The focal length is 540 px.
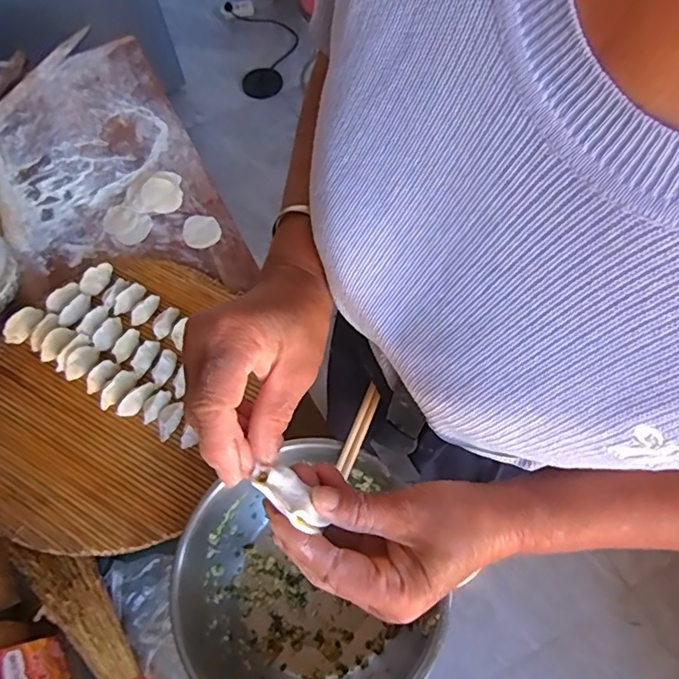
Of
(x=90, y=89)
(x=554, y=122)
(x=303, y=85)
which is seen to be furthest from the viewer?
(x=303, y=85)

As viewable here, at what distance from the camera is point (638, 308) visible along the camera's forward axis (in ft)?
0.639

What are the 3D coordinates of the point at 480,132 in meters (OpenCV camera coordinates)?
(0.055, -0.081, 0.212)

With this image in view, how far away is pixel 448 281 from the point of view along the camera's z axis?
0.806 feet

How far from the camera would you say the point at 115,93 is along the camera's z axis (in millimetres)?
992

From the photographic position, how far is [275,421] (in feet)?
0.956

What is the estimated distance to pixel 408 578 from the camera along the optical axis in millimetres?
275

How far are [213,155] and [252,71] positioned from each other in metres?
0.353

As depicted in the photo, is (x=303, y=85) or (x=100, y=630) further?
(x=303, y=85)

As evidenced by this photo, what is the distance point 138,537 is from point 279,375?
0.427 meters

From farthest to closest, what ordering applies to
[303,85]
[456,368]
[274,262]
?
[303,85], [274,262], [456,368]

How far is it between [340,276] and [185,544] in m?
0.390

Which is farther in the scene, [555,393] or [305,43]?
[305,43]

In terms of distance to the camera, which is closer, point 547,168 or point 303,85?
point 547,168

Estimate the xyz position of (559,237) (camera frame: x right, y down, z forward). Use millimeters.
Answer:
(83, -39, 203)

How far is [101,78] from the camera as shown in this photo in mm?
1014

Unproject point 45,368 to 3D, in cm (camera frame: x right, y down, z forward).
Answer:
(-39.9, 3.9, 73.1)

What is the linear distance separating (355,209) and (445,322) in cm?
7.1

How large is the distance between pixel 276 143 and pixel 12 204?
1097mm

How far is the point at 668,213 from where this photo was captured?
0.574 ft

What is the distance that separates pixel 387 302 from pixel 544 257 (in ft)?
0.286

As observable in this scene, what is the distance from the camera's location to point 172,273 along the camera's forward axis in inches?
30.89

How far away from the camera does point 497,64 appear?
0.198 meters
